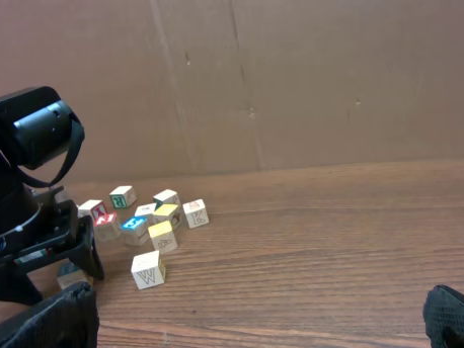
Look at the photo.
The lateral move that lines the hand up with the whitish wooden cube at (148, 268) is 14.1 centimetres left.
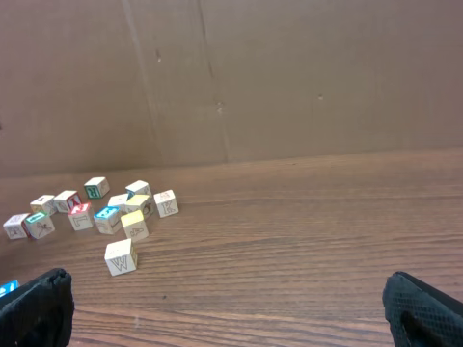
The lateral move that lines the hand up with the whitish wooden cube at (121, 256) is 14.1 centimetres left.
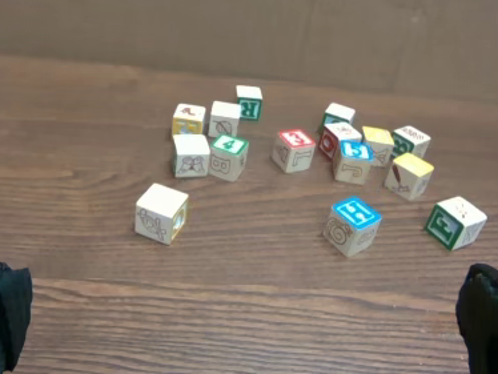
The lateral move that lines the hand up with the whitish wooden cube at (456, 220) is 18.8 centimetres right.
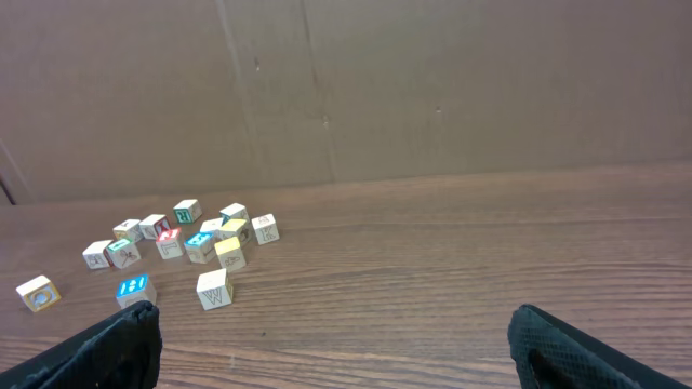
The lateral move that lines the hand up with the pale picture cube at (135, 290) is 23.7 centimetres left.
